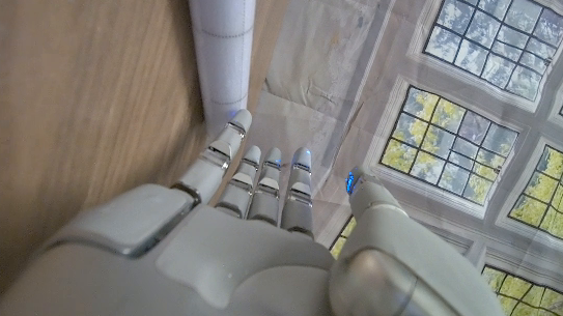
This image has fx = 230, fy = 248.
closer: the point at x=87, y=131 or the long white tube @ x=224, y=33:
the point at x=87, y=131
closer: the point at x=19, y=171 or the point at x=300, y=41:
the point at x=19, y=171
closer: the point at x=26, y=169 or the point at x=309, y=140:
the point at x=26, y=169
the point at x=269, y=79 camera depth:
496 millimeters
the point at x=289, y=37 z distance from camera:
492 millimeters
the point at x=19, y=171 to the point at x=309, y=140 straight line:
453 millimeters
